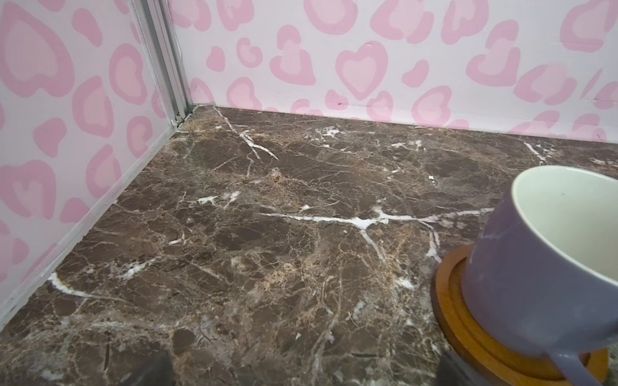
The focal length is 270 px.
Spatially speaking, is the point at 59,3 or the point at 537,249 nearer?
the point at 537,249

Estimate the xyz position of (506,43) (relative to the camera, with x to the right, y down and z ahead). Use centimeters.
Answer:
(25.4, -18.0, 37.3)

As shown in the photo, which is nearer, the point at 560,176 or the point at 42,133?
the point at 560,176

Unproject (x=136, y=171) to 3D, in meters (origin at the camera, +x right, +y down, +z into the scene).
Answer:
(-0.208, -0.024, 0.328)

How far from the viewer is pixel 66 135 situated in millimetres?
297

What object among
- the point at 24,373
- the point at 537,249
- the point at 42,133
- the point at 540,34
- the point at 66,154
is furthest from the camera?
the point at 540,34

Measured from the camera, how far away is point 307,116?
16.67 inches

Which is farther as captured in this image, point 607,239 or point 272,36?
point 272,36

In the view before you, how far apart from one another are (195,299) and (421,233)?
20.7 cm

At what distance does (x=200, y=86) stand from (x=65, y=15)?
0.621 ft

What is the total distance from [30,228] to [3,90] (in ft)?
0.396

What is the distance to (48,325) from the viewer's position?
0.189 metres

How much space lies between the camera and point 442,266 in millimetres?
227

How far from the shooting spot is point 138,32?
38.7 cm

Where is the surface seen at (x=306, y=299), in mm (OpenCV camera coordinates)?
(-3, 78, 211)

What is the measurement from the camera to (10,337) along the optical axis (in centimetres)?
18.3

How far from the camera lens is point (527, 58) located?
0.381 m

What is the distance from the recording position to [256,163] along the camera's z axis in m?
0.336

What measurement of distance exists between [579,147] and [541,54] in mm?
126

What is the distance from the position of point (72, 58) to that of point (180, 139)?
0.129 meters

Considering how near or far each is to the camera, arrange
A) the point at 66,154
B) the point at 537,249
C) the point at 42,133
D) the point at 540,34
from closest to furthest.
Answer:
the point at 537,249 < the point at 42,133 < the point at 66,154 < the point at 540,34

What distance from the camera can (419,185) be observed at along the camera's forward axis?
0.315m

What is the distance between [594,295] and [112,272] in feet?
1.015
